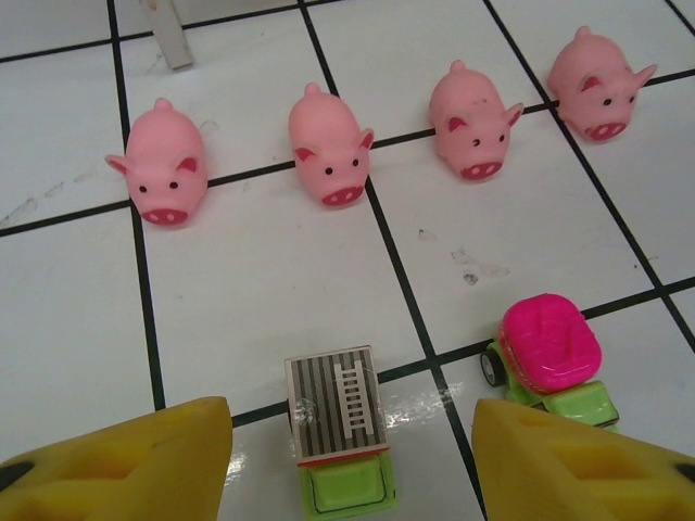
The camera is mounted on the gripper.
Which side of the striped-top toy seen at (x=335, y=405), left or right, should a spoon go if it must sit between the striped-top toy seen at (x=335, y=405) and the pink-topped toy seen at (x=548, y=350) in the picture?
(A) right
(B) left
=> (A) right
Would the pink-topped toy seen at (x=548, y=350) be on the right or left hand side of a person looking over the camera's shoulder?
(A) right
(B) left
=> (A) right
